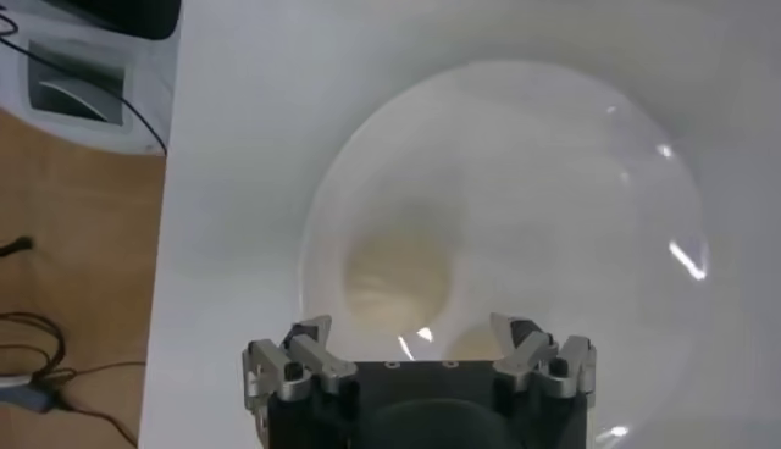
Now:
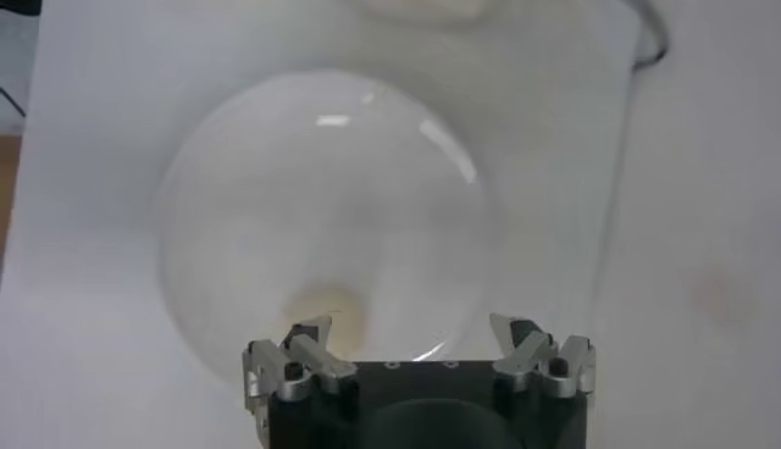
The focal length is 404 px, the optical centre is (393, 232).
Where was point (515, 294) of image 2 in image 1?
[735, 339]
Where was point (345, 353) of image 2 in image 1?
hidden
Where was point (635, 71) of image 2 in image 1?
out of view
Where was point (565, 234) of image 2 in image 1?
out of view
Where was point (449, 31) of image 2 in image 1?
out of view
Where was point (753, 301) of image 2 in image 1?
out of view
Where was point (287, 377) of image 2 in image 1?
on the gripper
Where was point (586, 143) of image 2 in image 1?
out of view
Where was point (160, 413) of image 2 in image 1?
out of view
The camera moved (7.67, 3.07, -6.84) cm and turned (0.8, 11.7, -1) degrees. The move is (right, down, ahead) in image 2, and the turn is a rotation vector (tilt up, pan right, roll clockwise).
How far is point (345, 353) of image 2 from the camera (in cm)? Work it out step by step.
Same point in image 1: hidden, so can't triangulate
Estimated depth ~ 40.3 cm
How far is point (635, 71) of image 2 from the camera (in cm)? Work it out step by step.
Same point in image 1: out of view, so can't triangulate
Estimated depth ~ 48.3 cm
